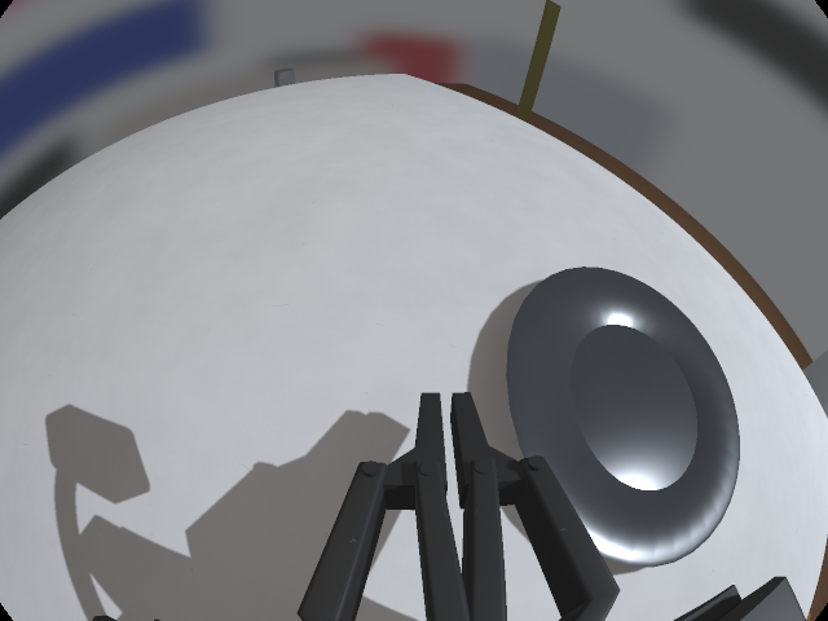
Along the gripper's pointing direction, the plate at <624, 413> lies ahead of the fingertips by 0.017 m.
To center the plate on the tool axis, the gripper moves 0.102 m to the right and 0.029 m down.
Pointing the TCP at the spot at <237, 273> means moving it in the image up.
